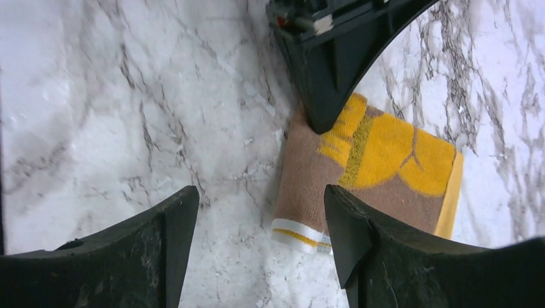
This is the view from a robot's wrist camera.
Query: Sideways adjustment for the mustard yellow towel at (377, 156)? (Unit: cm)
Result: Best guess: 9.6 centimeters to the right.
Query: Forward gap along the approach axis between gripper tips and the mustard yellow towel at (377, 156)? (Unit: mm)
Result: Still 70 millimeters.
